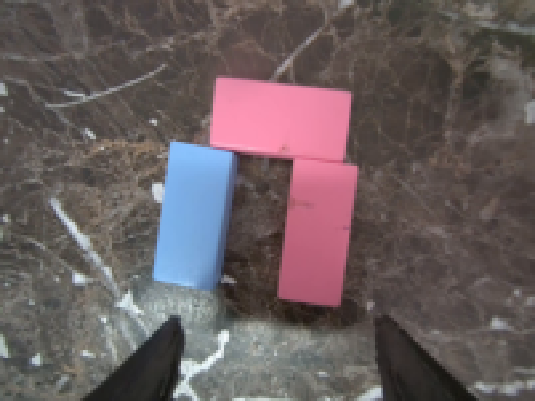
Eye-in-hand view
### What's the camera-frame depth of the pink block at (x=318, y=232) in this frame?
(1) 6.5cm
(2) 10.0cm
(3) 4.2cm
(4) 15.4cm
(2) 10.0cm

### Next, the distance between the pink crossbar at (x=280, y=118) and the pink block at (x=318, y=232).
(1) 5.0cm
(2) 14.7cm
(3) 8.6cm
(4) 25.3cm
(1) 5.0cm

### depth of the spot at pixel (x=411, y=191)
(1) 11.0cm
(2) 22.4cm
(1) 11.0cm

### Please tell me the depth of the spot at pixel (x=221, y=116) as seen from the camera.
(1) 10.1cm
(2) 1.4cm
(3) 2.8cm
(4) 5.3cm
(1) 10.1cm

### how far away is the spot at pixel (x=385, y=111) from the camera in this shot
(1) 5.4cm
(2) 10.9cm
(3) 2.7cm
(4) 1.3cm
(2) 10.9cm

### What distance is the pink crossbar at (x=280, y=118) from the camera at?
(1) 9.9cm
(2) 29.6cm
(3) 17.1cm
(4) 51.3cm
(1) 9.9cm

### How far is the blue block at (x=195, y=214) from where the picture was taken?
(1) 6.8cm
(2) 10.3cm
(2) 10.3cm

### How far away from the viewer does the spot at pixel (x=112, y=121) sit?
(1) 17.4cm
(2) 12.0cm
(2) 12.0cm

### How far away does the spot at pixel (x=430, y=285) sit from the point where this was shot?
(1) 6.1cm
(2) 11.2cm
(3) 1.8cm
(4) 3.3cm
(2) 11.2cm

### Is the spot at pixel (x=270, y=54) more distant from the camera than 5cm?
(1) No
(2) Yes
(2) Yes

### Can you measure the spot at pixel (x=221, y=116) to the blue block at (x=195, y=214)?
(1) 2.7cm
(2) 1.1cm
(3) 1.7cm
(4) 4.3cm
(4) 4.3cm

